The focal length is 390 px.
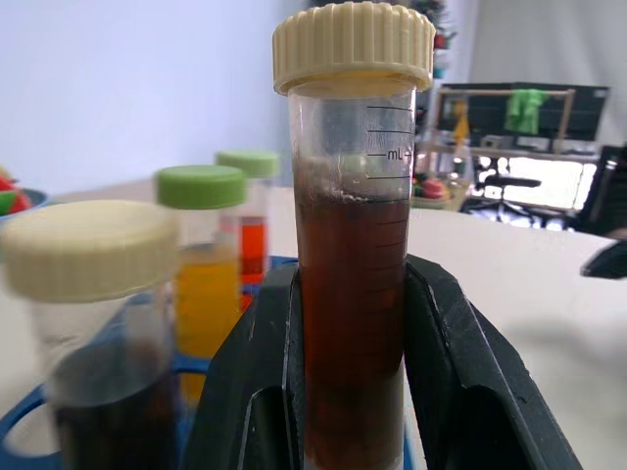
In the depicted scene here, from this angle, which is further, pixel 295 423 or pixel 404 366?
pixel 404 366

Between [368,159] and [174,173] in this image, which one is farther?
[174,173]

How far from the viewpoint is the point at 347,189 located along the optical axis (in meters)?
0.076

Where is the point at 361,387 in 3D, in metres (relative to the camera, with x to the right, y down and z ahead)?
(0.010, 0.032, 0.083)

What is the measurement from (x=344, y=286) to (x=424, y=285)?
0.016m

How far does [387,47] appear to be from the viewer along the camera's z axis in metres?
0.068

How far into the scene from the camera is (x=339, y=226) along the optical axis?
0.251 feet

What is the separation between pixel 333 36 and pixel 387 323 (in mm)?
56

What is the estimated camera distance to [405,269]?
8.4 cm

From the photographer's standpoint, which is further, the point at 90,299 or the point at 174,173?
the point at 174,173

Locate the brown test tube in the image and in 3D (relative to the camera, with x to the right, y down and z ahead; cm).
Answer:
(354,323), at (0.8, 1.8, 7.9)

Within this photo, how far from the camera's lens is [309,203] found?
0.080 meters

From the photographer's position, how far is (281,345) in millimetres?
63

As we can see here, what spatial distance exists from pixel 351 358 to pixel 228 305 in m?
0.090

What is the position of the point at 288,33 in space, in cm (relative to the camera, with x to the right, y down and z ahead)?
(-0.5, -3.9, 7.3)

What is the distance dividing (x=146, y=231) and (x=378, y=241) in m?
0.060

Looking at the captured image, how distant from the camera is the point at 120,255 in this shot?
0.300 feet

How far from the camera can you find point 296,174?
0.082 metres
